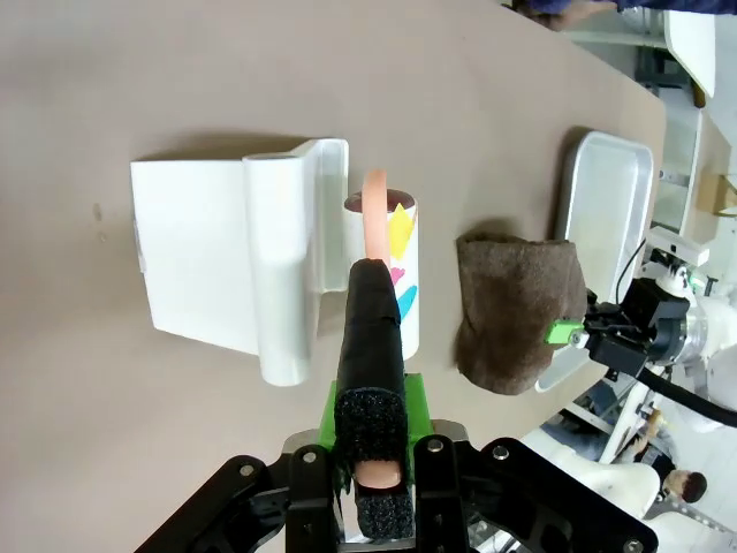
1. Which one is closer up, point (375, 357) or the stand at (220, 271)?
point (375, 357)
2. How far do you reckon point (247, 263) is from the stand at (220, 271) (inches)? Digits only.
0.8
3. What depth does the camera see point (280, 290) at (inches)? Digits only.
7.0
4. the depth at point (247, 263) (inches)? Digits only.
7.5
5. distance camera point (613, 44)
Measure in inches. Digits only.
89.2
6. is point (547, 151) behind point (302, 172) depth-wise
Yes or no?
yes
7. Where along the depth axis is point (722, 164), counting from the camera (inches)? Digits only.
68.3
8. how far away is point (547, 151) from point (375, 357)
Measure in inches. Digits only.
15.4
